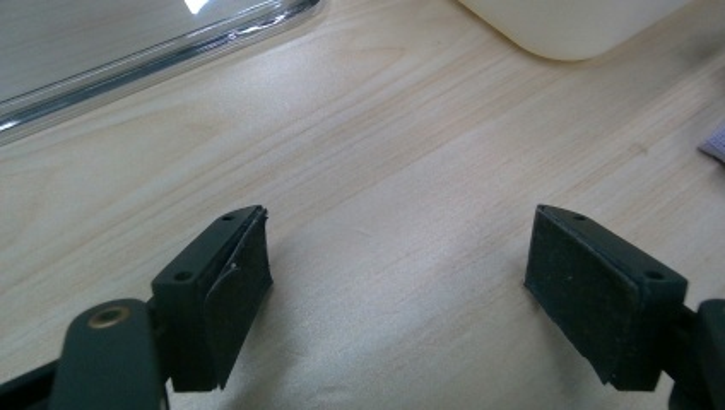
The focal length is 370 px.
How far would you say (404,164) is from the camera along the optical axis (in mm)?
125

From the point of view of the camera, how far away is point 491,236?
112 millimetres

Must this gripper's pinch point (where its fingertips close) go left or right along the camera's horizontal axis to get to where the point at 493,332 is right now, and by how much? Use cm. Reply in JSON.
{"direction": "right", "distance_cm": 2.4}

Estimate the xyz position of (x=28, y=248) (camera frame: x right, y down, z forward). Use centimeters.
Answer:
(-10.1, 1.3, 11.1)

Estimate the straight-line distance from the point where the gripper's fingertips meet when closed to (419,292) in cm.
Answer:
2.1

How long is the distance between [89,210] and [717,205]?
0.199m

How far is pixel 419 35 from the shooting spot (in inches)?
6.29

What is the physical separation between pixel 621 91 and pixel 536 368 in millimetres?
114

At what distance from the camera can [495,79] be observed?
146 millimetres

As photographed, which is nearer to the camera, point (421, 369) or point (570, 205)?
point (421, 369)

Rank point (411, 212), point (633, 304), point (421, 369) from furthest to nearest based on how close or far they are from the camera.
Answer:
point (411, 212) → point (421, 369) → point (633, 304)

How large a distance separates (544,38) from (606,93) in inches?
1.25

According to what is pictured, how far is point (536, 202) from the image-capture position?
11.7cm

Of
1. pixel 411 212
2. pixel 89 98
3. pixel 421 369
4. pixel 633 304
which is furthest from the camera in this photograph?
pixel 89 98

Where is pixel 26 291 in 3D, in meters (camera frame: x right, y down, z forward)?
(-0.094, 0.025, 0.104)

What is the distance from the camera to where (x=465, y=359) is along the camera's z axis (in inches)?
3.72

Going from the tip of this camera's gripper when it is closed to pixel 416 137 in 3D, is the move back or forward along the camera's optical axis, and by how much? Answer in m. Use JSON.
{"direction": "forward", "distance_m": 0.019}

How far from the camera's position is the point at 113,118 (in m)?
0.138

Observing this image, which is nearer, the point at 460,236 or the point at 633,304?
the point at 633,304

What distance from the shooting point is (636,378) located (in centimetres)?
6.3

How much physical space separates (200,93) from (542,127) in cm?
12.9

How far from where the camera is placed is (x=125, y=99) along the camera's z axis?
142 mm

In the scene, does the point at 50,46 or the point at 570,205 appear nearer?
the point at 570,205

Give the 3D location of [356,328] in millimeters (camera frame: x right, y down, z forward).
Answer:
(-1, 33, 99)

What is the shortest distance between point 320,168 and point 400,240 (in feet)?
0.121

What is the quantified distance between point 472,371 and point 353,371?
0.098ft

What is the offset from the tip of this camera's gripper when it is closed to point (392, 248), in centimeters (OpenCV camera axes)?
(-0.1, 0.6, -0.2)
